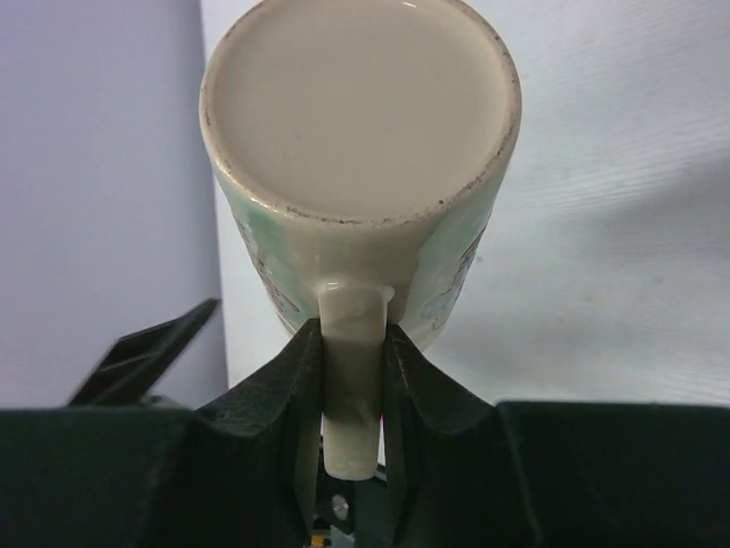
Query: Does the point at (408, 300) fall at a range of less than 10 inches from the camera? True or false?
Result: True
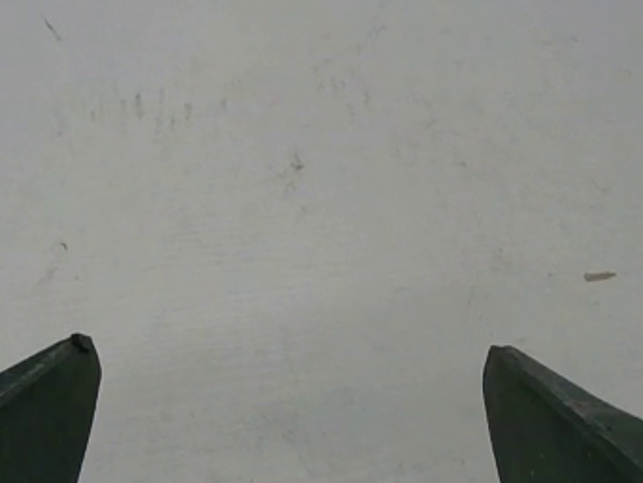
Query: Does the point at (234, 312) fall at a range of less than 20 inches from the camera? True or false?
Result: True
